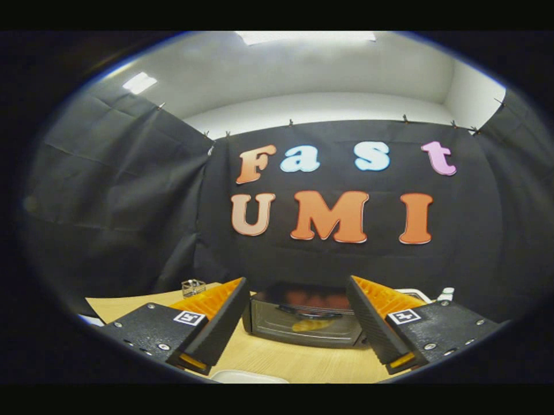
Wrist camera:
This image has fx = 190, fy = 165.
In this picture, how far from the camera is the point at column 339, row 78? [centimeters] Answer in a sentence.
The point at column 339, row 78 has a depth from the camera of 168.0 cm.
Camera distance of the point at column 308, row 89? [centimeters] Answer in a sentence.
Seen from the camera, the point at column 308, row 89 lies at a depth of 194.8 cm.
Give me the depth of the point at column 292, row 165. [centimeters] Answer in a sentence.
The point at column 292, row 165 is at a depth of 103.1 cm.
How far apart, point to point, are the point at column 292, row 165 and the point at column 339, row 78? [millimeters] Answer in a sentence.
The estimated distance from the point at column 339, row 78 to the point at column 292, row 165 is 1796 mm.
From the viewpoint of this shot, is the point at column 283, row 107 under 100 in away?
Yes.
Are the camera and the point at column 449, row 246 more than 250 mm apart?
Yes.
